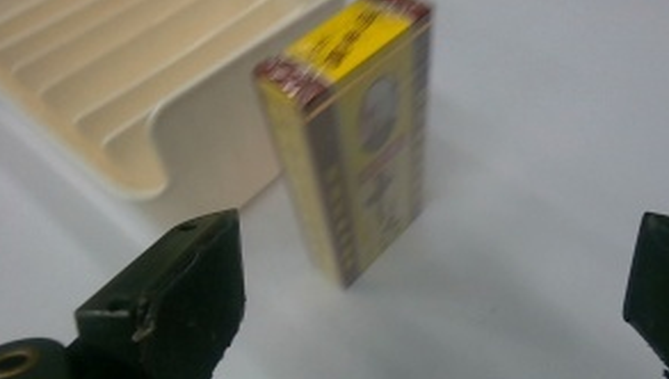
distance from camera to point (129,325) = 6.6 cm
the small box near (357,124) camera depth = 16.6 cm
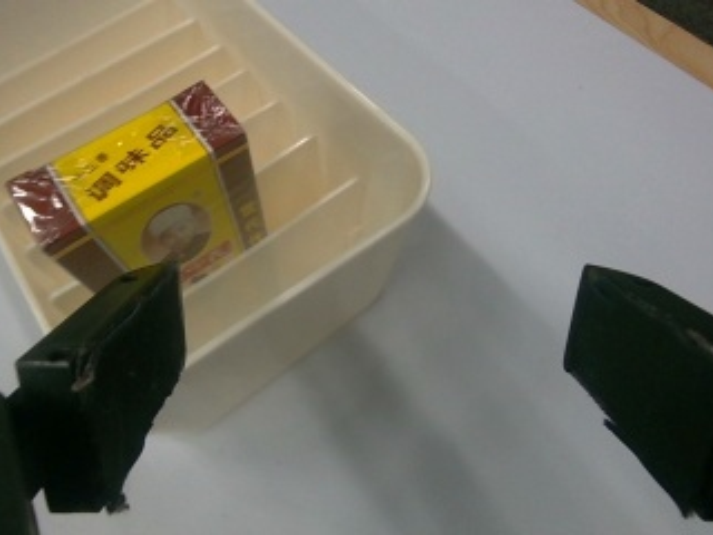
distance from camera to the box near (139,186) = 11.7 cm
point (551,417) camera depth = 21.7 cm
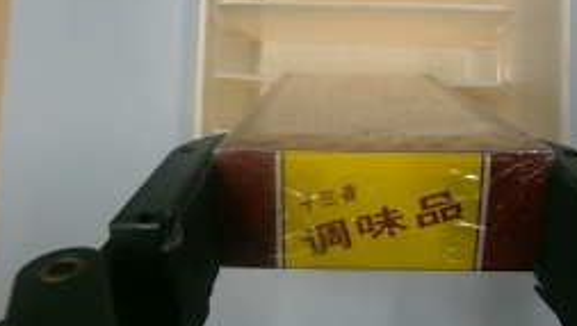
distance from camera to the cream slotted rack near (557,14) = 16.8 cm
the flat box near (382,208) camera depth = 8.4 cm
